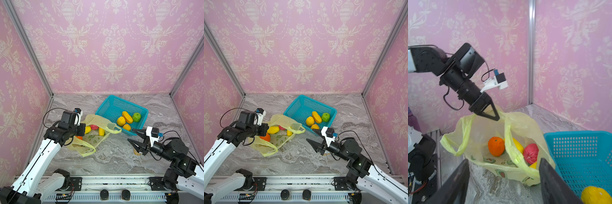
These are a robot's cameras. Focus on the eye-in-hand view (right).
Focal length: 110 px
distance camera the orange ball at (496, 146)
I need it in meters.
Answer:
about 0.487 meters
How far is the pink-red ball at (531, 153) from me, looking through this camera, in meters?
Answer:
about 0.440 meters
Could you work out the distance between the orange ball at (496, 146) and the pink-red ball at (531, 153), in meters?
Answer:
about 0.145 meters
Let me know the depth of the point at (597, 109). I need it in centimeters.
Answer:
about 60.8 centimeters
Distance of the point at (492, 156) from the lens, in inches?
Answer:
about 19.5 inches
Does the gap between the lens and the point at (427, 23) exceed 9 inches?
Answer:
yes
